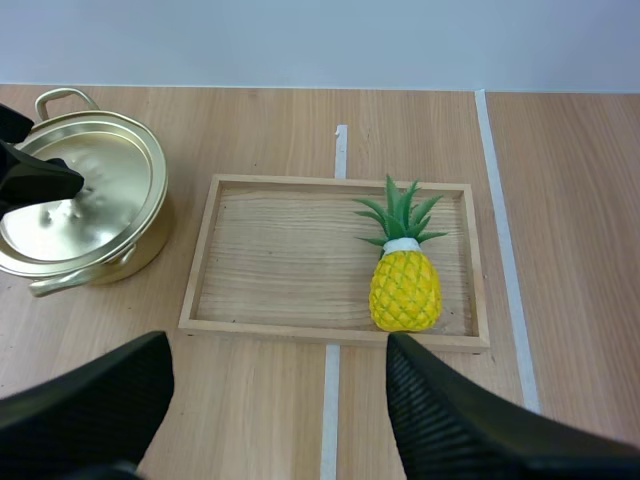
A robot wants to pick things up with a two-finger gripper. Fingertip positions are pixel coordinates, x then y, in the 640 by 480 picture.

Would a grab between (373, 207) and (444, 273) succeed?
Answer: No

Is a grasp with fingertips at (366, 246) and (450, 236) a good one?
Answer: Yes

